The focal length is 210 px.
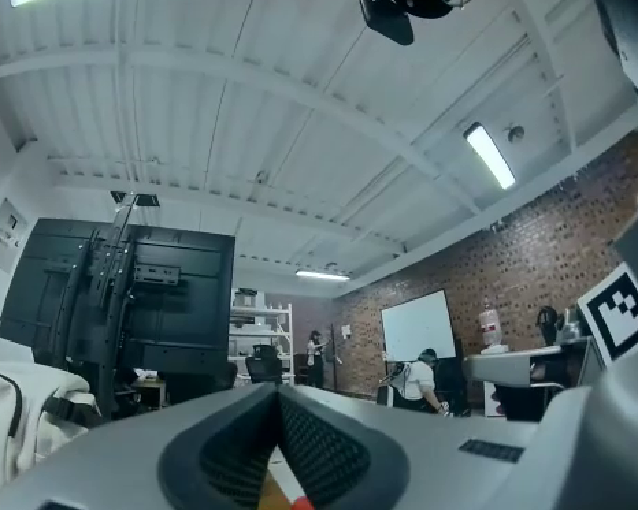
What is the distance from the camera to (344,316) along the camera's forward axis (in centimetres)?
540.2

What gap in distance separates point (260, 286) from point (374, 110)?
12.863 ft

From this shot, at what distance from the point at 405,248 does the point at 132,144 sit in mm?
4865

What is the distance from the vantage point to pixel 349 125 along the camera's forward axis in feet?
5.928

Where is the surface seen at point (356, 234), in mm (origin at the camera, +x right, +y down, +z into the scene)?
(667, -365, 3733)

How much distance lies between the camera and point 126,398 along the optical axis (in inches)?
45.69

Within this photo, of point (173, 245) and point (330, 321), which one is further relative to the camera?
point (330, 321)

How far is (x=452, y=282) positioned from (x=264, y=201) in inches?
132.52

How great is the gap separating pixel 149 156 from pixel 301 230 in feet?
8.308

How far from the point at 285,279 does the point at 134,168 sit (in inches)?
150.31

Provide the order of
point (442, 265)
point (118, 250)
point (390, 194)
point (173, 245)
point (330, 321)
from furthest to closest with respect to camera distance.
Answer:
point (330, 321)
point (442, 265)
point (390, 194)
point (173, 245)
point (118, 250)

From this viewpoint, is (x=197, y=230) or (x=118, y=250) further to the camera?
(x=197, y=230)

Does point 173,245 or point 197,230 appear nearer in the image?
point 173,245

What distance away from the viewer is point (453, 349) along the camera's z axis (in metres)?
2.553

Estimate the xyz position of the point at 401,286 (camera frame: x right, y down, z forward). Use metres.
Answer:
(1.729, 0.623, 4.262)

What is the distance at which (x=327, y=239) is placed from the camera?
400.2 centimetres

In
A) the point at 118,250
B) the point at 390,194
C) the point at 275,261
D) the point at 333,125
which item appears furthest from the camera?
the point at 275,261

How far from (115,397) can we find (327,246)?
13.227ft

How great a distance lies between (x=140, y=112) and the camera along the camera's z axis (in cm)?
131.6

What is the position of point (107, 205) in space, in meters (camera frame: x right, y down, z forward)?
(-3.051, -0.856, 2.076)

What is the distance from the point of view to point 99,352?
1.601 feet

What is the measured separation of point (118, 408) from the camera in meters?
0.999

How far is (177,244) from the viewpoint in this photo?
92.4cm
